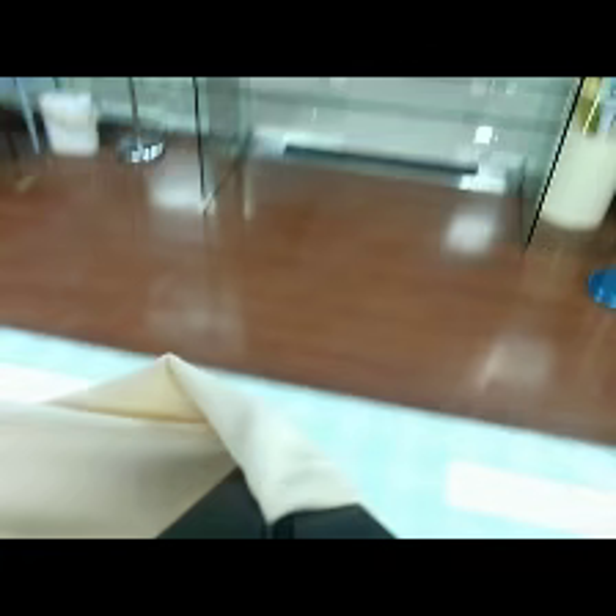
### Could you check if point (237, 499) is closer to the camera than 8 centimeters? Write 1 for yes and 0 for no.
0

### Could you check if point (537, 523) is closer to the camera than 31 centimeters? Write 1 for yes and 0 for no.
0

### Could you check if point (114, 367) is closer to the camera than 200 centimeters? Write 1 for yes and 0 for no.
1

